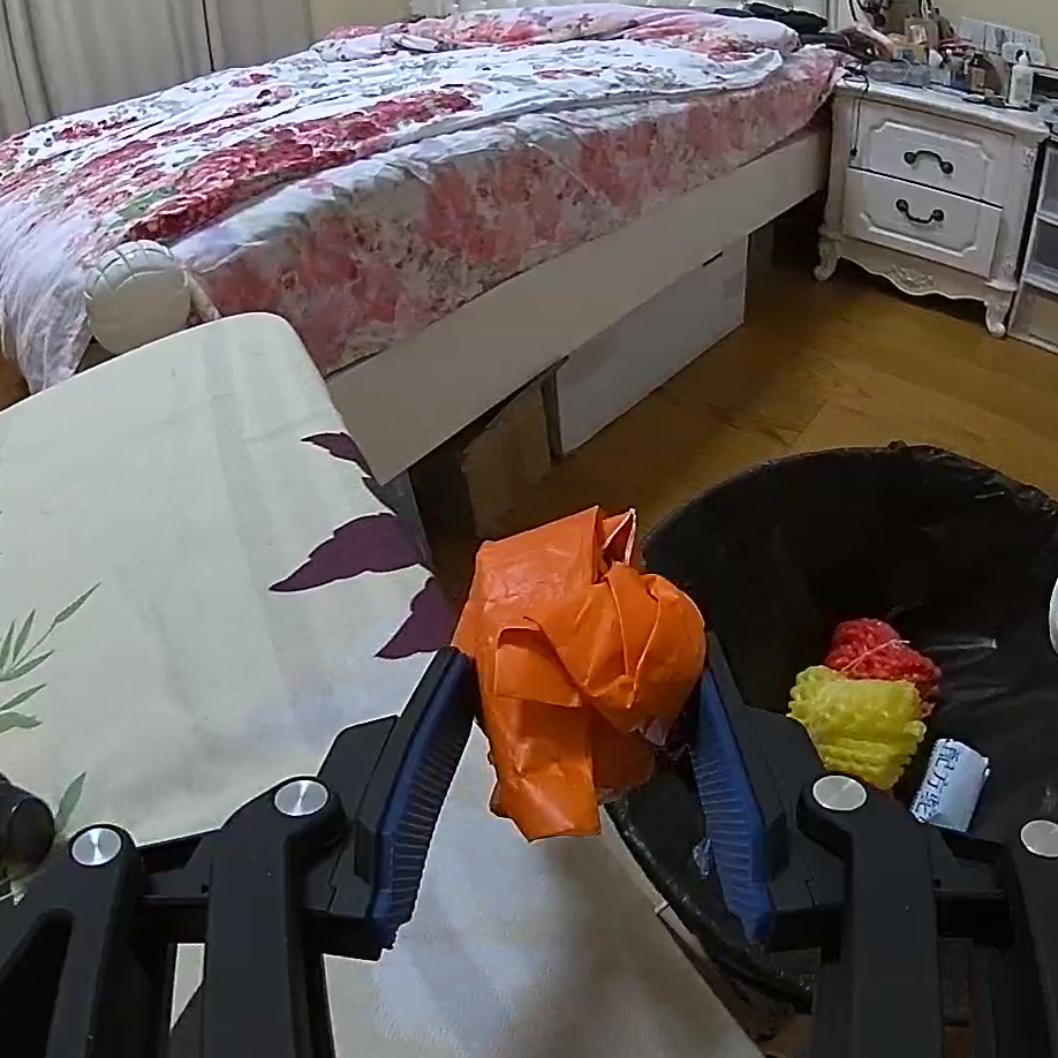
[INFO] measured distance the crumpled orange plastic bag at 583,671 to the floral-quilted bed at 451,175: 74.3cm
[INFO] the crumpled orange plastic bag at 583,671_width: 3.4cm
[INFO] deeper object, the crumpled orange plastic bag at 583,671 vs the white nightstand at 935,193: The white nightstand
